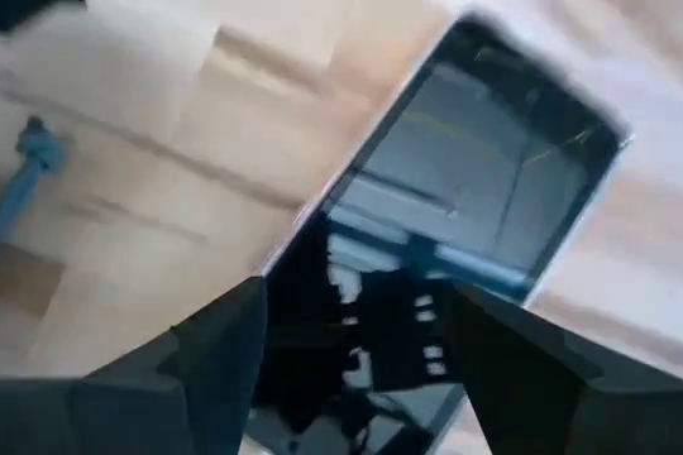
- Is 4 centimetres more than the distance from the fingertips to the dark-screened phone at (461, 190)?
- No.
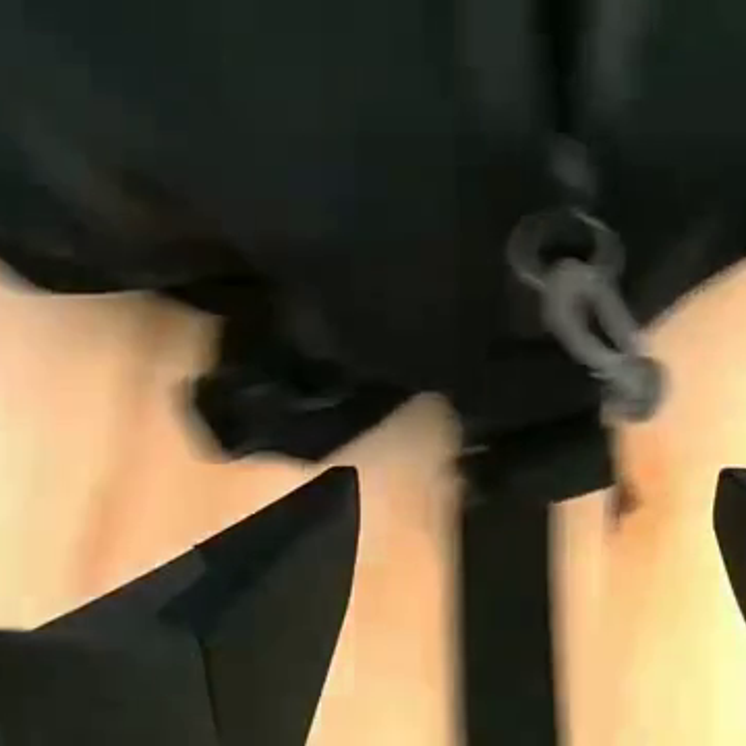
- Is 10 centimetres more than the distance from the fingertips to the black strap at (504, 610)?
- Yes.
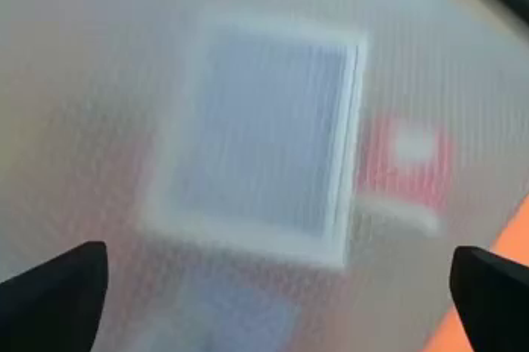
- Is 29 centimetres more than the distance from the fingertips to the white card at (266, 135)?
- Yes.
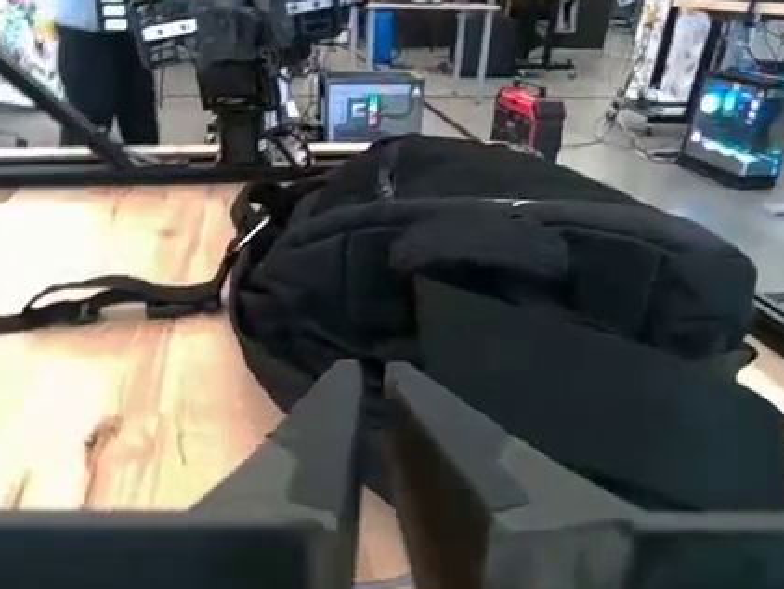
- Is 9 centimetres more than the distance from the fingertips to the backpack at (526, 272)?
- No.
